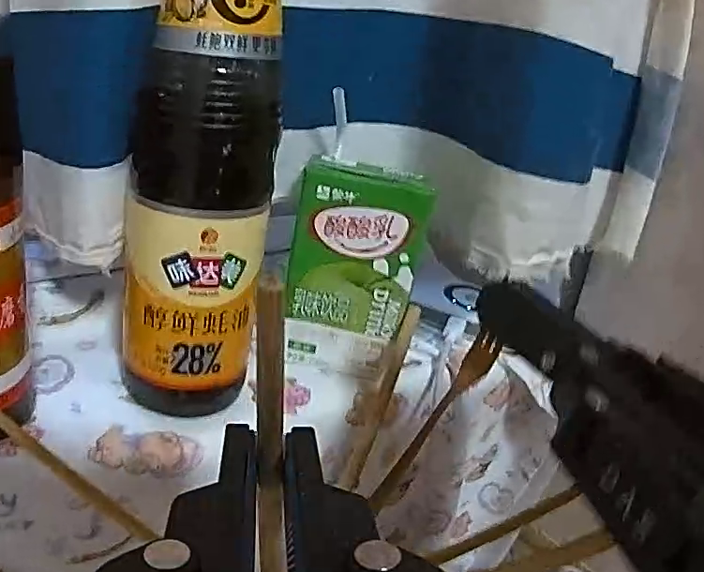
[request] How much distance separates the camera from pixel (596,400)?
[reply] 13 cm
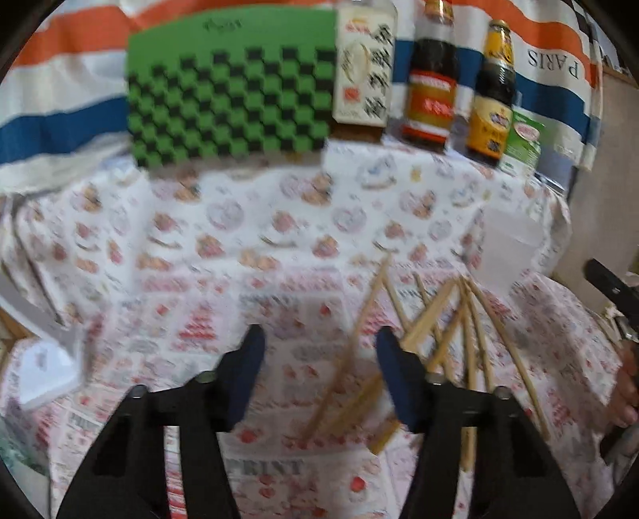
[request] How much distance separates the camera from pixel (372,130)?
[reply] 23 cm
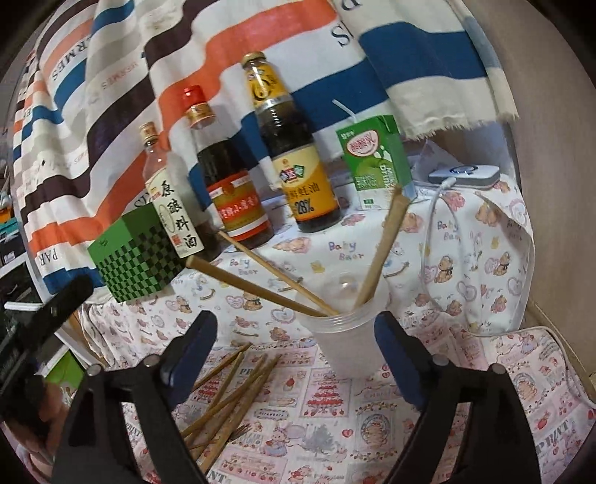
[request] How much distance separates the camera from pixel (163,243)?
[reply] 33 cm
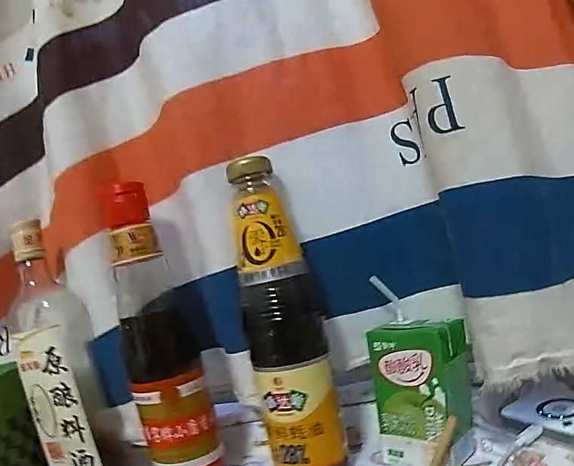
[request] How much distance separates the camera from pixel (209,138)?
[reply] 34 cm
